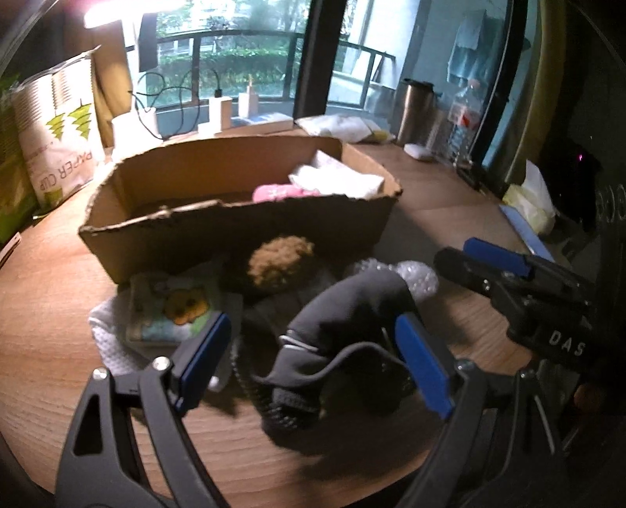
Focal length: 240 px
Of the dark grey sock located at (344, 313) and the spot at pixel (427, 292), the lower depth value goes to the dark grey sock located at (344, 313).
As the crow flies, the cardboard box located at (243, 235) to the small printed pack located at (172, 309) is 2.7 in.
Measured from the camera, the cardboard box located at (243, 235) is 6.4 in away.
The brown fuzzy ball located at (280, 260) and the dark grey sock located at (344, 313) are 1.7 in apart.
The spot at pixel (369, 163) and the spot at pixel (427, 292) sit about 5.7 in from each other.
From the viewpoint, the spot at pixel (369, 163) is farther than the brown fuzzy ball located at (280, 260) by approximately 4.1 in.
